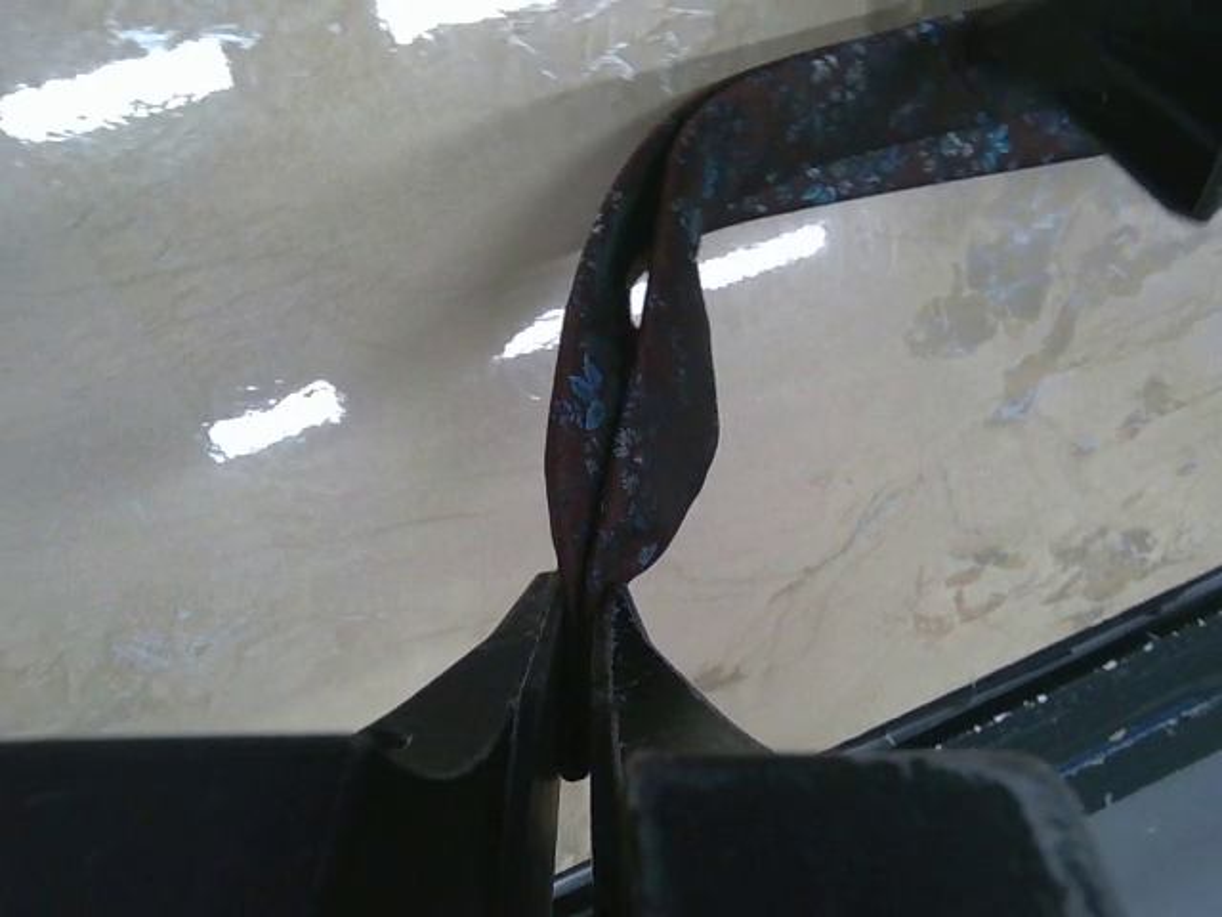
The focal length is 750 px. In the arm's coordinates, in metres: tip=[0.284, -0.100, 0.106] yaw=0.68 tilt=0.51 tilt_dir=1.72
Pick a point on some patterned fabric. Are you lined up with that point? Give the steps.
Patterned fabric: pixel (884, 113)
Spot straight below the gripper: (509, 425)
Gap right in the picture ≈ 0.112 m
Gap up in the picture ≈ 0.091 m
Picture right, in the arm's axes = (cos(yaw), sin(yaw)) = (cos(0.68), sin(0.68)) = (0.778, 0.629)
Picture up, in the arm's axes = (-sin(yaw), cos(yaw)) = (-0.629, 0.778)
Move = gap right × picture right + gap up × picture up = 0.112 × (0.778, 0.629) + 0.091 × (-0.629, 0.778) = (0.030, 0.141) m
New position = tip + move = (0.284, -0.100) + (0.030, 0.141) = (0.314, 0.041) m
Distance to move = √(0.030² + 0.141²) = 0.144 m
Lined up (within 0.02 m)? 0.144 ≥ 0.02, so no
